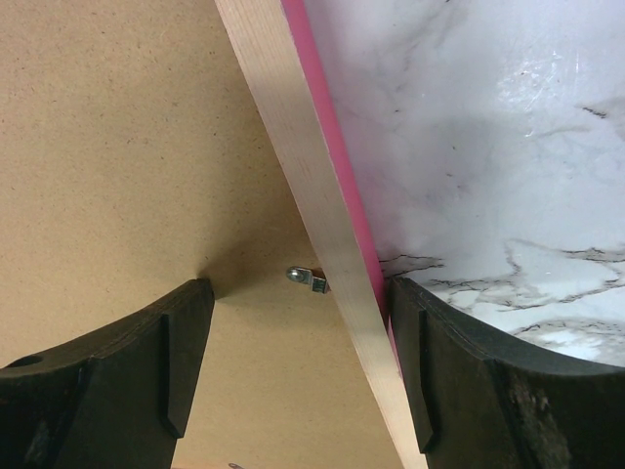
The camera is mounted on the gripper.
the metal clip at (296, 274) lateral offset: Left: 0.1 centimetres.
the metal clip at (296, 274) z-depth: 14.5 centimetres.
